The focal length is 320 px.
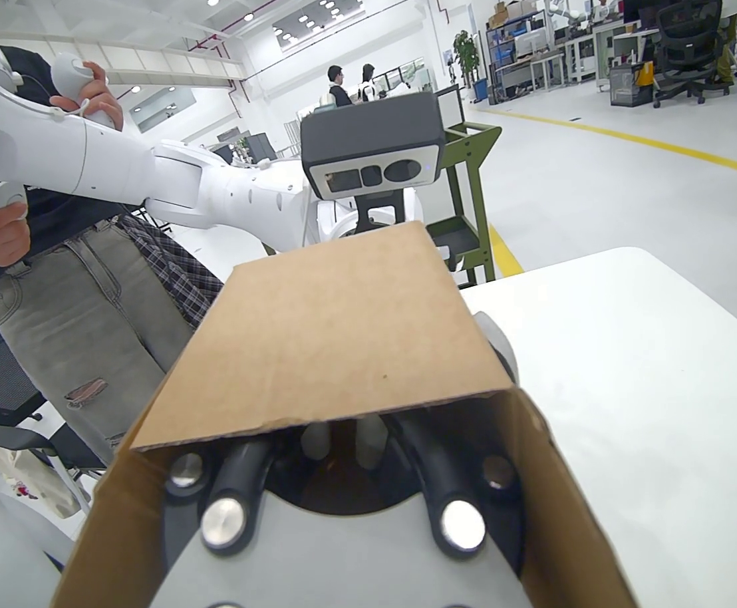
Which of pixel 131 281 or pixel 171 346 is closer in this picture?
pixel 131 281

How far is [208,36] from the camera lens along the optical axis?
4.667m

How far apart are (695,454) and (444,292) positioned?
0.333 meters

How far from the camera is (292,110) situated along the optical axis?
4.974m

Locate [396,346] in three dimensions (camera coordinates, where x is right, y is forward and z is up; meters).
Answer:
(0.006, 0.077, -0.010)

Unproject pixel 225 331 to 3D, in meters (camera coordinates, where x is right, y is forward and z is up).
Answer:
(-0.043, 0.093, -0.008)

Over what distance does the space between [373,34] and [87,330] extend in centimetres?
597.1

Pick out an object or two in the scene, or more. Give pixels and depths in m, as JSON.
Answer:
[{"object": "carton", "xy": [335, 340], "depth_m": 0.082}]

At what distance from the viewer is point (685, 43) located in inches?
79.80

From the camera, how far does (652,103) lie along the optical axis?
2604mm

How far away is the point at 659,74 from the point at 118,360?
159.22 inches

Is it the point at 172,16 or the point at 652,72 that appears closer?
the point at 652,72

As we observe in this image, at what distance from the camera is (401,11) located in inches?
179.66

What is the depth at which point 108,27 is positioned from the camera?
12.019 ft

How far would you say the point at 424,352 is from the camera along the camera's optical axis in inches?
2.92

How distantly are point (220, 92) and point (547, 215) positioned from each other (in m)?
5.244

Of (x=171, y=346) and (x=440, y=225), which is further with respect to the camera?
(x=440, y=225)

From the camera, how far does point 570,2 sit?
3.692 metres
